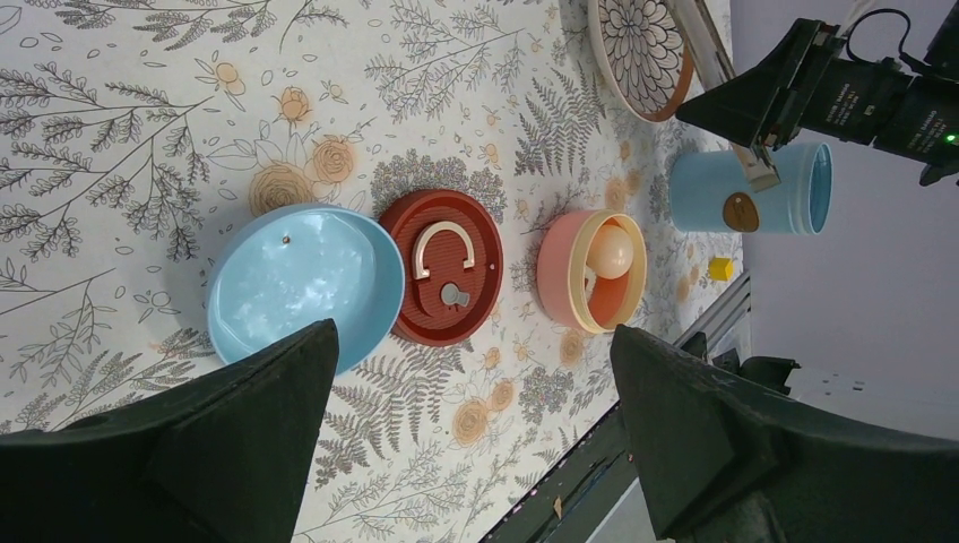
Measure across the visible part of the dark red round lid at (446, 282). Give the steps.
Physical span: about 11.3 cm
Edge pixels: (435, 191), (454, 343)
Span in the image = sqrt((454 - 435)^2 + (343 - 191)^2) = 153 px
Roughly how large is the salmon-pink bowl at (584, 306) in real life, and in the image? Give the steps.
Physical span: about 10.8 cm
Edge pixels: (591, 210), (591, 332)
Span in the image = 332 - 210 = 122 px
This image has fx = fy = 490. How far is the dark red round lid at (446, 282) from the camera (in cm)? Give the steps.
Distance = focal length * physical span / span in the image = 490 * 11.3 / 153 = 36.2 cm
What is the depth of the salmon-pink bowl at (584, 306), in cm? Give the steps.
Distance = focal length * physical span / span in the image = 490 * 10.8 / 122 = 43.4 cm
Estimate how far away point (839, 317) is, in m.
0.791
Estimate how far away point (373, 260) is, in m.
0.304
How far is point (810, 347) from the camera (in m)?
0.843
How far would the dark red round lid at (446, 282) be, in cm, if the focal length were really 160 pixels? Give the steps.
Distance = focal length * physical span / span in the image = 160 * 11.3 / 153 = 11.8 cm
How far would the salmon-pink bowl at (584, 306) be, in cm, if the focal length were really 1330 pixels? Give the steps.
Distance = focal length * physical span / span in the image = 1330 * 10.8 / 122 = 117.7 cm
